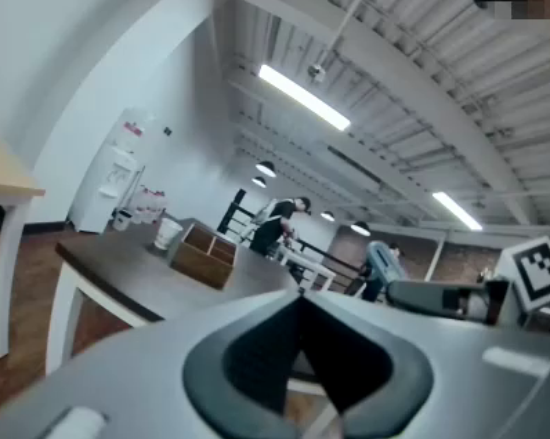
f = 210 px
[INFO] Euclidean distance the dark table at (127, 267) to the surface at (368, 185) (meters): 4.3
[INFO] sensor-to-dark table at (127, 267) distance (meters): 0.5
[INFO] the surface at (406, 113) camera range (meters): 2.1
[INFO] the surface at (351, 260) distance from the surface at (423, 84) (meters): 4.1
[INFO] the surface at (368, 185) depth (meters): 4.0
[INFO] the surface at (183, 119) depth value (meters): 2.7
